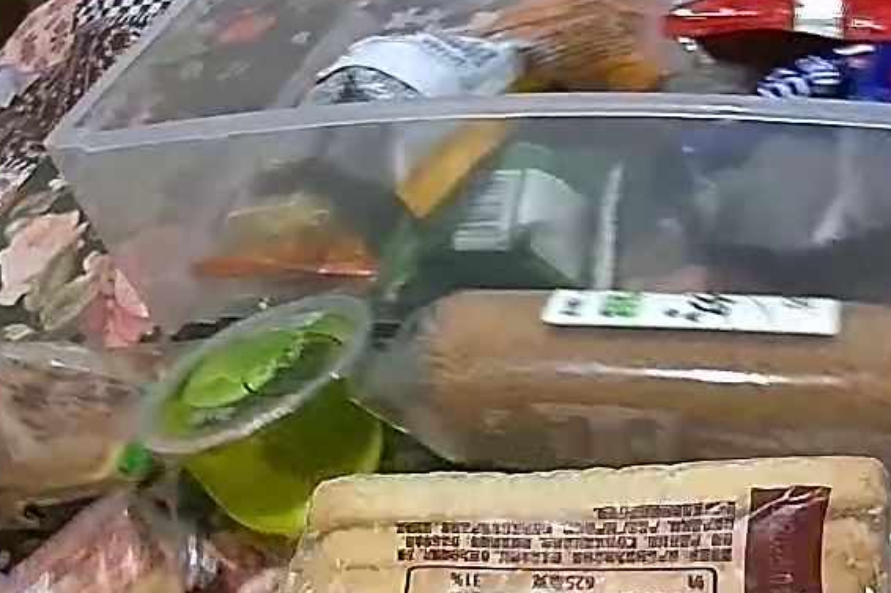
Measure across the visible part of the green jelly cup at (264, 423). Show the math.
True size ≈ 4.6 cm
Opposite edges: (196, 479), (368, 341)
Size in pixels = √((368 - 196)² + (479 - 341)²) = 221 px
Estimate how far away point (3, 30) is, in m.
1.060
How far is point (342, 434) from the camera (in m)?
0.199
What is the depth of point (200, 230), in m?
0.239
